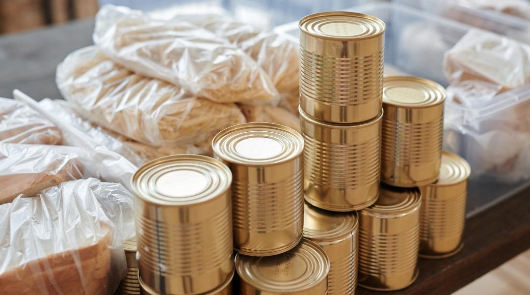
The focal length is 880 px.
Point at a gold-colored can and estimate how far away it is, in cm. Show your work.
Location: (264, 186)
Opposite edges: (256, 123), (272, 254)
Span in the image = √((272 - 256)² + (254 - 123)²) = 132 px
Real span ≈ 10.4 cm
Depth = focal length · real span / span in the image = 880 · 10.4 / 132 = 69.3 cm
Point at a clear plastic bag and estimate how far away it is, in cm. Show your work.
Location: (139, 102)
Opposite edges: (57, 73), (243, 121)
Span in the image = √((243 - 57)² + (121 - 73)²) = 192 px
Real span ≈ 19.1 cm
Depth = focal length · real span / span in the image = 880 · 19.1 / 192 = 87.5 cm
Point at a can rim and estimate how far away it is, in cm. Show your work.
Location: (176, 200)
Opposite edges: (130, 185), (231, 177)
Span in the image = √((231 - 130)² + (185 - 177)²) = 101 px
Real span ≈ 7.7 cm
Depth = focal length · real span / span in the image = 880 · 7.7 / 101 = 67.1 cm
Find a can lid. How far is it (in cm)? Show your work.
Location: (181, 180)
Opposite edges: (131, 184), (231, 175)
Span in the image = √((231 - 131)² + (184 - 175)²) = 100 px
Real span ≈ 7.7 cm
Depth = focal length · real span / span in the image = 880 · 7.7 / 100 = 67.8 cm
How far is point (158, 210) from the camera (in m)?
0.645
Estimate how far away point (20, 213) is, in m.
0.726
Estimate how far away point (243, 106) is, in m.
0.895
